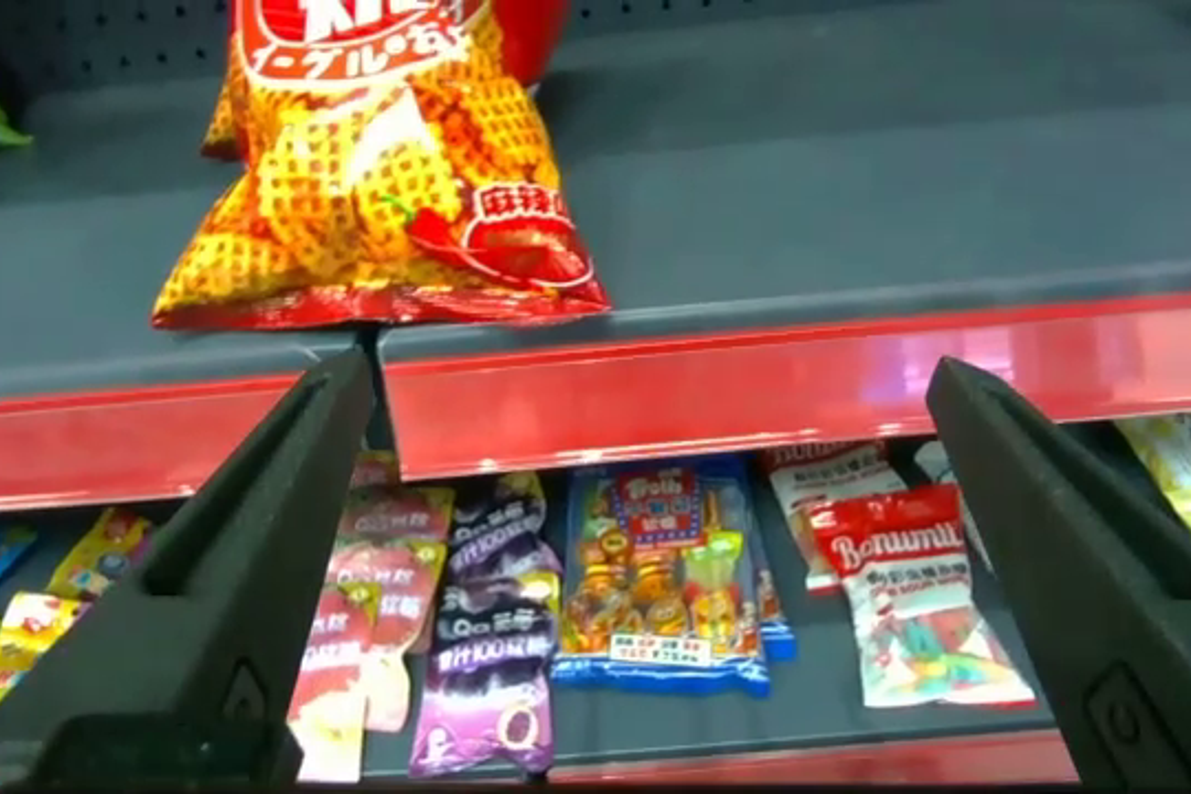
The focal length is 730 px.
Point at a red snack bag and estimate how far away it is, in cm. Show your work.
Pixel: (889, 537)
Endpoints: (886, 495), (949, 700)
Size in the image = √((949 − 886)² + (700 − 495)²) = 214 px
True size ≈ 16.0 cm
Distance = focal length × true size / size in the image = 730 × 16.0 / 214 = 54.6 cm
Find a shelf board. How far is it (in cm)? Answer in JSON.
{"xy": [1002, 197], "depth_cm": 26.7}
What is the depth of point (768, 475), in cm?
65.5
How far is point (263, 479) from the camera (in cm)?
9.6
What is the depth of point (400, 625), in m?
0.580
